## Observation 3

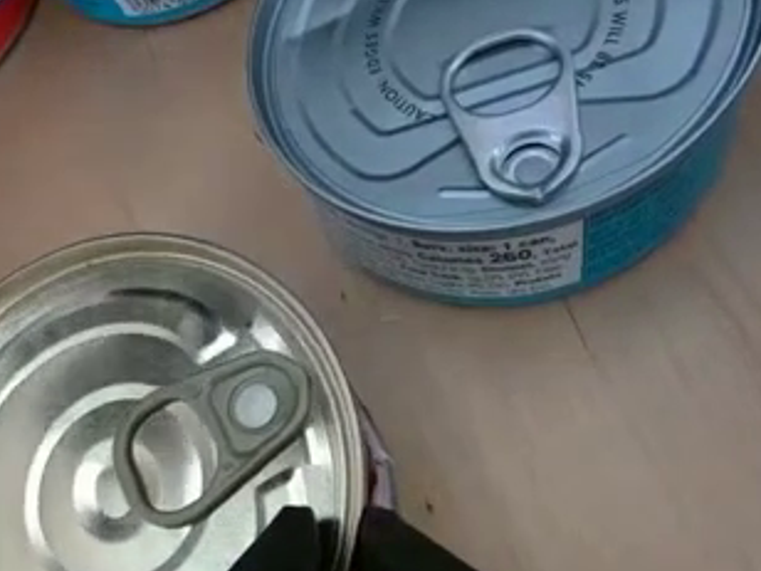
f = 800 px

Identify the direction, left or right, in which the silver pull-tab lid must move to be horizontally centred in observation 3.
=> left
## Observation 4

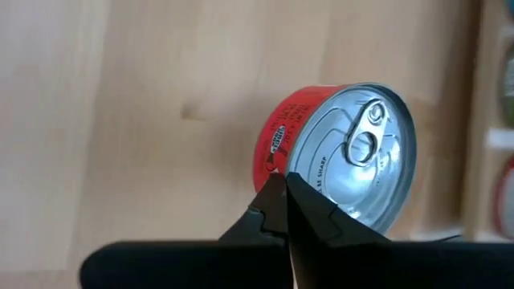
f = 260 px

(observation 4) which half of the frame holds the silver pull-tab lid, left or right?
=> right
